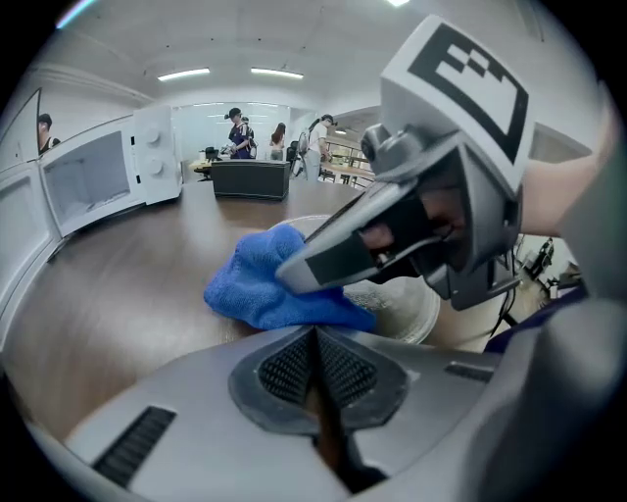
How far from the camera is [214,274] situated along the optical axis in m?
0.15

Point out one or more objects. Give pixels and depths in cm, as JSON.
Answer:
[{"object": "plate", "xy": [409, 305], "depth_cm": 14.6}, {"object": "cloth", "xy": [264, 287], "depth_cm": 11.4}]

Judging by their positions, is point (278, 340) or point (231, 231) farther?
point (231, 231)

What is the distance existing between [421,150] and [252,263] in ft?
0.46

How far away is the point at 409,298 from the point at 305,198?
37.2 centimetres

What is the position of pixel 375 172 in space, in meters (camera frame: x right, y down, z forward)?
(0.056, -0.069, 0.116)

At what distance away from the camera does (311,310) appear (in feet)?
0.36

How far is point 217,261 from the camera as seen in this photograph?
0.564ft

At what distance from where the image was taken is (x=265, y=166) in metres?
0.33

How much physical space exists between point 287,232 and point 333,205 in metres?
0.31

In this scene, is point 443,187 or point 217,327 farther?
point 217,327

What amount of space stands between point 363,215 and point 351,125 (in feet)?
19.23

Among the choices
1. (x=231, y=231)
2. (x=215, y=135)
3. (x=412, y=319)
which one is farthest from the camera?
(x=215, y=135)

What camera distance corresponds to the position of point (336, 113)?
3.48 metres

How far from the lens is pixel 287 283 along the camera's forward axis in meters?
0.11

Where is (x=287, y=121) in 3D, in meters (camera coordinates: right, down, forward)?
(-0.820, -4.216, 3.873)

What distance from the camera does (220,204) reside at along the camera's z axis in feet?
1.06

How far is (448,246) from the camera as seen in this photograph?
0.289ft
